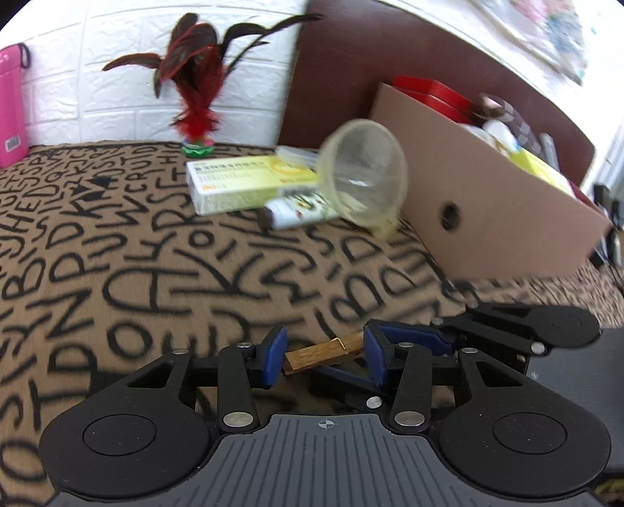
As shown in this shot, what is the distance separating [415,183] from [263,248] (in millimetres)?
177

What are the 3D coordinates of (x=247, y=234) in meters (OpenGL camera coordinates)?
(-0.060, 0.023, -0.222)

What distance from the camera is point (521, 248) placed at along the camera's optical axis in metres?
0.235

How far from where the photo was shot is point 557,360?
89mm

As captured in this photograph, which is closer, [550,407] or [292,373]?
[550,407]

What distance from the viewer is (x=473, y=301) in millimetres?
230

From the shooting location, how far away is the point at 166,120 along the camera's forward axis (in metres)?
0.342

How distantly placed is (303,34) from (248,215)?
27.3 centimetres

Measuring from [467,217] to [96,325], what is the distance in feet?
0.918

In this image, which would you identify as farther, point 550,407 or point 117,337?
point 117,337

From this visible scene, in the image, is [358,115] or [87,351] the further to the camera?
[358,115]

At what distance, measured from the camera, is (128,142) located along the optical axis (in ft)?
1.028

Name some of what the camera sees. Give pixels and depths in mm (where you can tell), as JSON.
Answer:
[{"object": "wooden clothespin", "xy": [324, 352], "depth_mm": 151}, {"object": "cardboard box", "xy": [487, 203], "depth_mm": 199}, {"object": "dark cap", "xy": [265, 218], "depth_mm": 229}, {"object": "white brick wall", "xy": [117, 46]}, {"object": "clear plastic funnel", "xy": [364, 171]}, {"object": "yellow-green medicine box", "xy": [249, 183], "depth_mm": 239}]

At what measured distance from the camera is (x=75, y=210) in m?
0.189

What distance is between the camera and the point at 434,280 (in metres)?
0.237

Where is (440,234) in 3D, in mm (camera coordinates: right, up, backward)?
(108, 28, -253)

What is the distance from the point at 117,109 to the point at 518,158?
0.512 m

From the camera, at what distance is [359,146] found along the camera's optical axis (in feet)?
0.766
